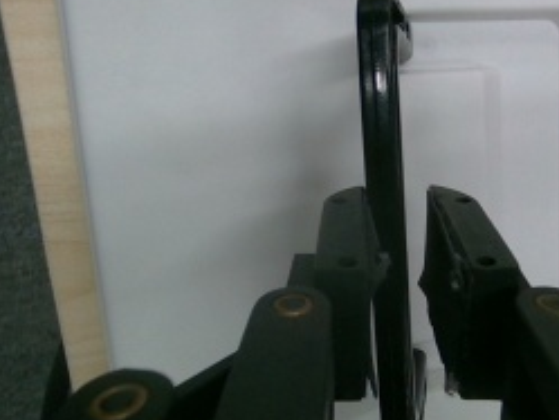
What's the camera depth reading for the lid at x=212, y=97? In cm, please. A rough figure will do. Roughly 15 cm
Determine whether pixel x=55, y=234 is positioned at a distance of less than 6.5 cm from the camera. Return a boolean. False
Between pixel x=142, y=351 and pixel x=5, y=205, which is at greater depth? Pixel x=5, y=205
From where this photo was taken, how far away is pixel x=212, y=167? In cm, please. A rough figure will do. Roughly 15 cm
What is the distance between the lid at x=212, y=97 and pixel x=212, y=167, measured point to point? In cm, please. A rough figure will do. Roughly 2 cm
